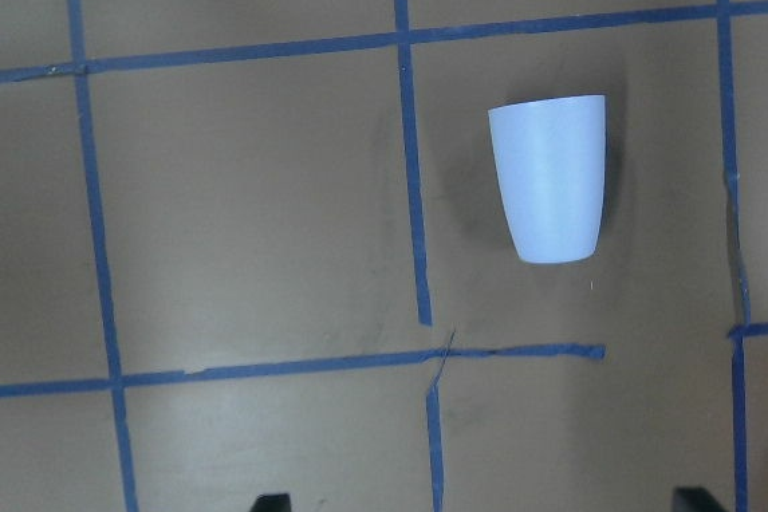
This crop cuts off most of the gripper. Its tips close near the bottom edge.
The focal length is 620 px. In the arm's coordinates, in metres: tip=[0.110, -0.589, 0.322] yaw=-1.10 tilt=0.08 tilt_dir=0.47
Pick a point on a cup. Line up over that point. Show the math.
Cup: at (546, 141)
Going straight down, the gripper lands at: (451, 345)
Offset right in the picture ≈ 0.062 m
Offset up in the picture ≈ 0.141 m
Picture right, in the arm's axes = (cos(yaw), sin(yaw)) = (cos(-1.10), sin(-1.10)) = (0.454, -0.891)
Picture up, in the arm's axes = (-sin(yaw), cos(yaw)) = (0.891, 0.454)
Move = offset right × picture right + offset up × picture up = 0.062 × (0.454, -0.891) + 0.141 × (0.891, 0.454) = (0.154, 0.009) m
Target = tip + move = (0.110, -0.589) + (0.154, 0.009) = (0.264, -0.580) m
Distance to move = √(0.154² + 0.009²) = 0.154 m
Lined up before the move (within 0.02 m)? 0.154 ≥ 0.02, so no
